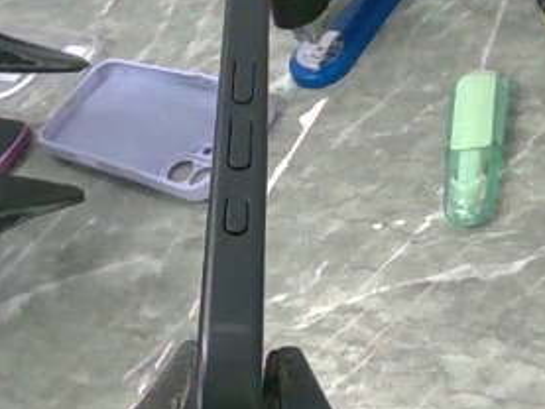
### Which is closer to where the photo was taken from, the spot at (18,323) or the spot at (400,366)?
The spot at (400,366).

### what depth is the spot at (36,370) at
In millimetres, please. Roughly is fine.
428 millimeters, roughly.

### Please verify whether the lens is less than 300 millimeters from the spot at (396,191).
No

### For this image, determine the depth of the spot at (235,219). In millimetres, please. Roughly is fine.
The camera is 115 millimeters from the spot at (235,219).

### Compare the spot at (183,331) with the spot at (520,354): which one is closer to the camera?
Closer: the spot at (520,354)

### Next, the distance between the spot at (400,366) and the spot at (235,219). In millimetres, please. Roughly is fine.
Best guess: 245 millimeters.

